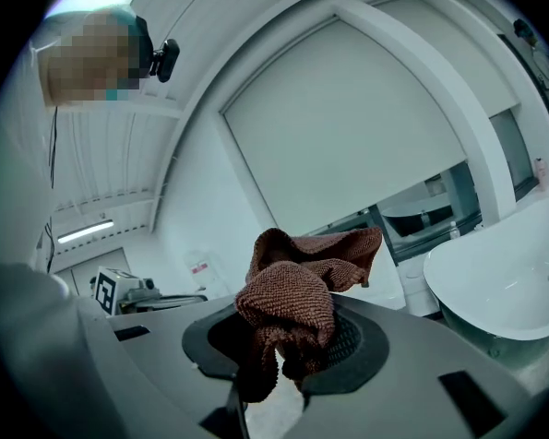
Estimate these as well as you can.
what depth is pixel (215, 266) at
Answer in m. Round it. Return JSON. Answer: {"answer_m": 1.62}
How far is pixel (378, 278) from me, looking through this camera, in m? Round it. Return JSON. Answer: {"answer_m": 0.38}
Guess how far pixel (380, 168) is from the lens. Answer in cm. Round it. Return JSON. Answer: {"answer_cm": 70}
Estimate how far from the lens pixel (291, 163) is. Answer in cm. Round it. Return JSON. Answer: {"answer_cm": 104}
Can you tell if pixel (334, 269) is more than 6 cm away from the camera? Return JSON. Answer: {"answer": true}
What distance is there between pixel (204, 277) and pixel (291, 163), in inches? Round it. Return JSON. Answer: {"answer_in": 60}
